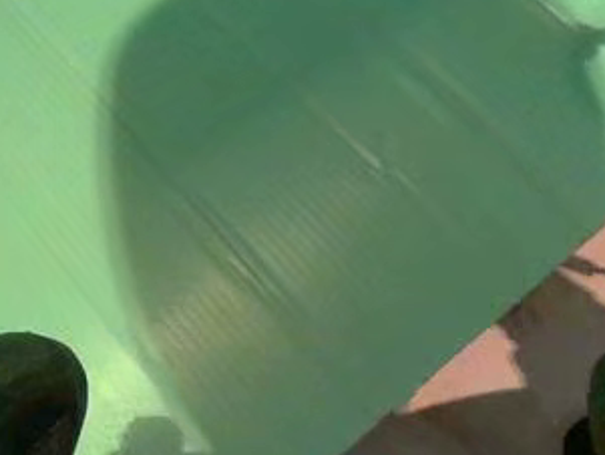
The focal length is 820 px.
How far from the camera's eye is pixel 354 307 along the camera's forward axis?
0.232 m

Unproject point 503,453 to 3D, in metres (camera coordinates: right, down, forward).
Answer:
(0.178, 0.201, 0.715)

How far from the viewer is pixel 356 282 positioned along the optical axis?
0.235 metres

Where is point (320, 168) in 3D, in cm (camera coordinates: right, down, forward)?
(0.5, -1.7, 25.1)

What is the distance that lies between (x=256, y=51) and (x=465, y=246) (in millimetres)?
93

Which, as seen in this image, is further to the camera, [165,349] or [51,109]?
[51,109]

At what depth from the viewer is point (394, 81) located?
0.261m

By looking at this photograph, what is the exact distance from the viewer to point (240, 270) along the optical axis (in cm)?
24.0

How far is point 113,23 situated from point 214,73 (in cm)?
4.2

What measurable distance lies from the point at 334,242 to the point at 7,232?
0.102 meters

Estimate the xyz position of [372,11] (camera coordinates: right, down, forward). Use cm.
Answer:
(2.2, -6.9, 27.2)

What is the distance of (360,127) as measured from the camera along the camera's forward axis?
10.04 inches

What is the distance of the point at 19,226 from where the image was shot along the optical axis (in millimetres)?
252

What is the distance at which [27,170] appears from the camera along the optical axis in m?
0.260

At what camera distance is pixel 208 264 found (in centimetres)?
24.1

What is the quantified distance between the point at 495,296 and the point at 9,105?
167mm

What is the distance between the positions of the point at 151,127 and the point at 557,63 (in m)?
0.127

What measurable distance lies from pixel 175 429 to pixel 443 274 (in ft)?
0.285

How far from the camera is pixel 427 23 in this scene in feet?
0.879
